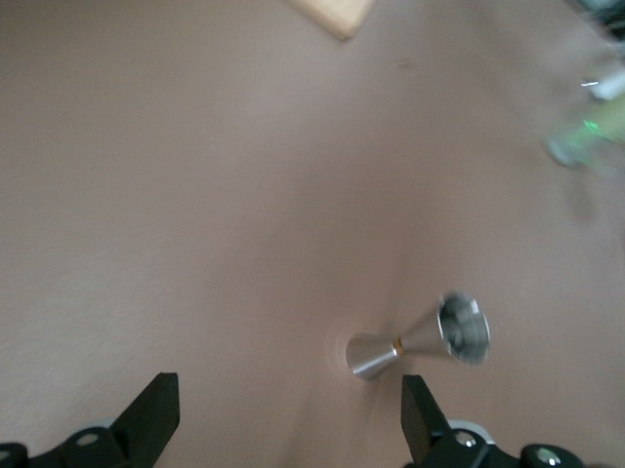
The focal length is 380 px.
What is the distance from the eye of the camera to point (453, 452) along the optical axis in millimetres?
97

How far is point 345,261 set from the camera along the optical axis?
373 mm

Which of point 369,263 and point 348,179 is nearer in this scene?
point 369,263

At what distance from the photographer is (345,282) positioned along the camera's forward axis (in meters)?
0.36

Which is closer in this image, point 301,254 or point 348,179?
point 301,254

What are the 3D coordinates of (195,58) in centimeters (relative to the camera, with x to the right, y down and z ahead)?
(-12.3, -18.5, 38.5)

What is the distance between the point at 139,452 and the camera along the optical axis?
0.12 metres

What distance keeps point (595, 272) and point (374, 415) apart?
1.660ft

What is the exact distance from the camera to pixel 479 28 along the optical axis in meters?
0.79

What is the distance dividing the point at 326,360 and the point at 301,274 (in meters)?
0.08

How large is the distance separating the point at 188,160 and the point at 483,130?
49.4 cm

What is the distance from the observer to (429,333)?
26.9 cm

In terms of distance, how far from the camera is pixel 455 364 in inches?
15.30

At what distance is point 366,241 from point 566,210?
46.2 centimetres

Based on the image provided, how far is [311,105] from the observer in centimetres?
44.0

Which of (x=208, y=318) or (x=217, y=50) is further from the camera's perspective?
(x=217, y=50)

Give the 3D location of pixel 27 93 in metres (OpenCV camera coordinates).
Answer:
(-0.222, -0.112, 0.289)

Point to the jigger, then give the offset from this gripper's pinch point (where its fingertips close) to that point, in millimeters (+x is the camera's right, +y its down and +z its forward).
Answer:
[420, 337], offset (88, 12, 116)
